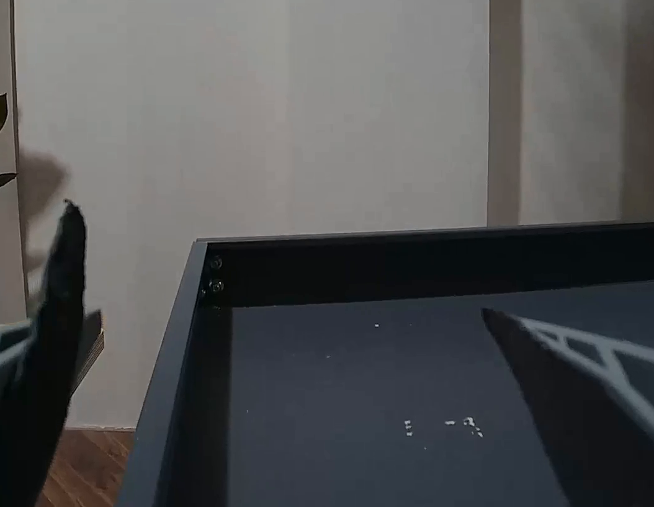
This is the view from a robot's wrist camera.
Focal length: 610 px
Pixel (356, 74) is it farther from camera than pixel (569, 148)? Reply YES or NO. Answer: NO
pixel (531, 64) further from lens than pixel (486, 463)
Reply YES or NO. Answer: YES
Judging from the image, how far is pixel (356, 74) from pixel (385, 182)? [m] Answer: ~0.28 m
